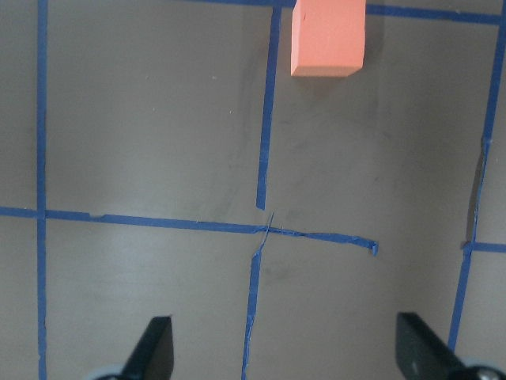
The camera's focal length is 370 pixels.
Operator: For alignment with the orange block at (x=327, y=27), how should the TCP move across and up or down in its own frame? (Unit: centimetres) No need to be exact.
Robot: right: 5 centimetres and up: 18 centimetres
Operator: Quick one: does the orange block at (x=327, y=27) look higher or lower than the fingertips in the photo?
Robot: higher
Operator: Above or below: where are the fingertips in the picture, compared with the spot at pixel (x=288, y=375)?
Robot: above
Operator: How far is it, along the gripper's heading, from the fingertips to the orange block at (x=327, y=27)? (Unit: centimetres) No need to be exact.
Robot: 18 centimetres
